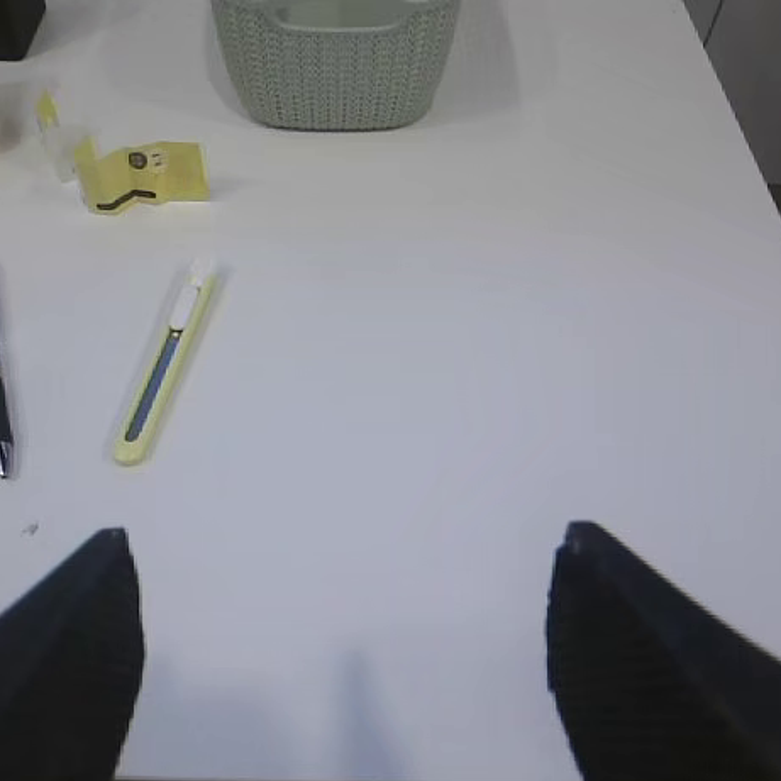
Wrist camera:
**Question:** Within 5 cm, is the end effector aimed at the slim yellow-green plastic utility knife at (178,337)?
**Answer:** No

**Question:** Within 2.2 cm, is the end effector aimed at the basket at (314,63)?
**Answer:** No

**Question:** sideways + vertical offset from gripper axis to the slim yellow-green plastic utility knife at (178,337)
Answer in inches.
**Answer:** Left by 3.0 in, down by 3.2 in

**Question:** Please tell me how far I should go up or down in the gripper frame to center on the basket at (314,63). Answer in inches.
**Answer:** Up by 1.5 in

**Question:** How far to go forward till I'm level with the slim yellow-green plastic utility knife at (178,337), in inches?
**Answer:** 11.3 in

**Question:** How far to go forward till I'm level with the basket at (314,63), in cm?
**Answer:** 41.2 cm

